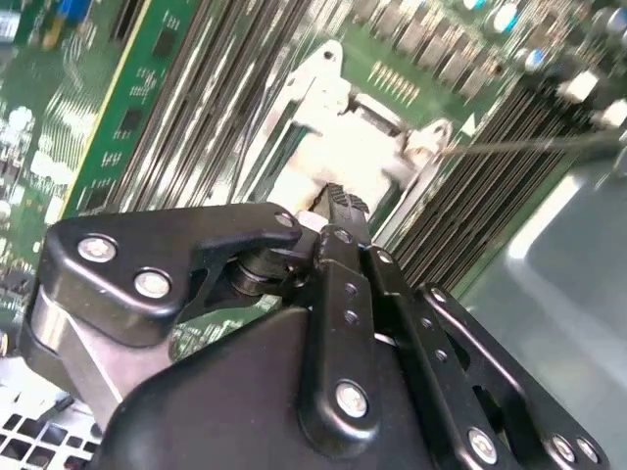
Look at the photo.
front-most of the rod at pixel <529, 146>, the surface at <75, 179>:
the surface at <75, 179>
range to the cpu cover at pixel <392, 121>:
158 mm
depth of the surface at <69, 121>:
154 mm
